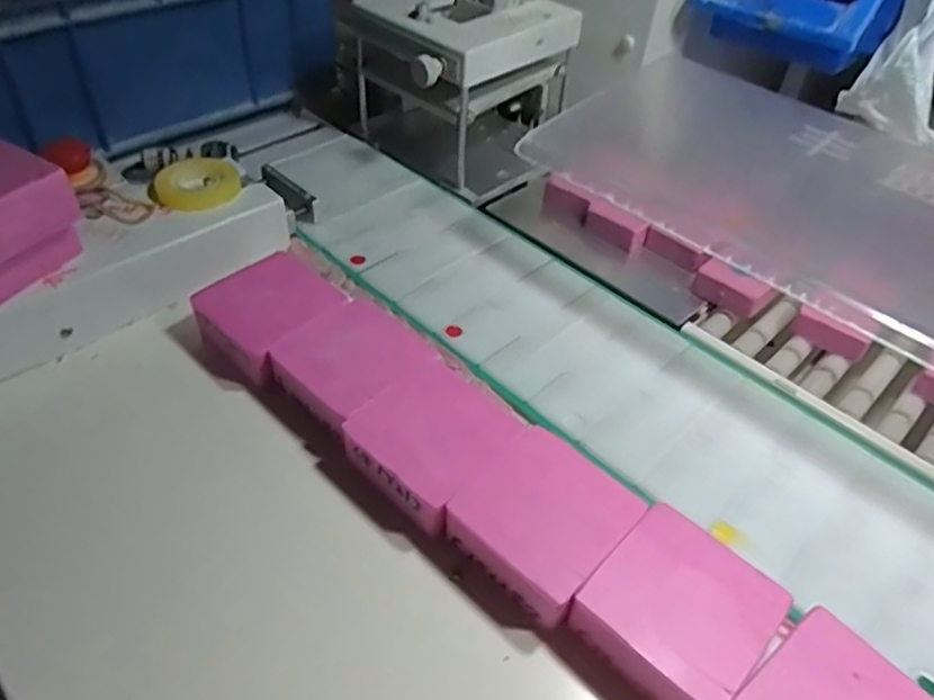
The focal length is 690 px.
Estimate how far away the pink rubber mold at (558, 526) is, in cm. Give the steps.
Edges: (478, 471), (598, 566)
Actual size: about 7.2 cm
Size in pixels = sqrt((598 - 478)^2 + (566 - 471)^2) = 153 px
Distance = focal length * actual size / size in pixels = 690 * 7.2 / 153 = 32.5 cm
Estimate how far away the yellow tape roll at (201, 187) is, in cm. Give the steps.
Edges: (150, 192), (241, 176)
Actual size: about 6.1 cm
Size in pixels = sqrt((241 - 150)^2 + (192 - 176)^2) = 92 px
Distance = focal length * actual size / size in pixels = 690 * 6.1 / 92 = 45.8 cm
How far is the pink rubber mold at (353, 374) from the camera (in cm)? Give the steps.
Edges: (295, 397), (395, 317)
Actual size: about 7.2 cm
Size in pixels = sqrt((395 - 295)^2 + (397 - 317)^2) = 128 px
Distance = focal length * actual size / size in pixels = 690 * 7.2 / 128 = 38.8 cm
